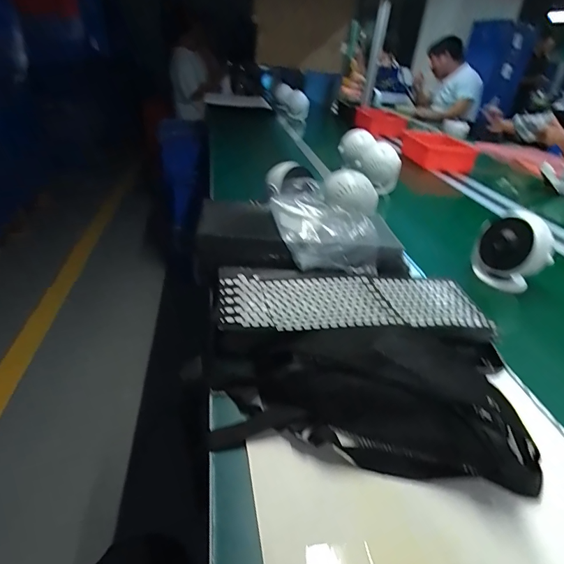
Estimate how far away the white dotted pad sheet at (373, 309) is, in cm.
54.5
